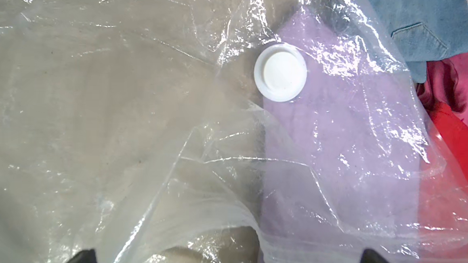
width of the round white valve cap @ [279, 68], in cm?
6 centimetres
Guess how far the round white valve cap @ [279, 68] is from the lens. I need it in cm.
28 centimetres
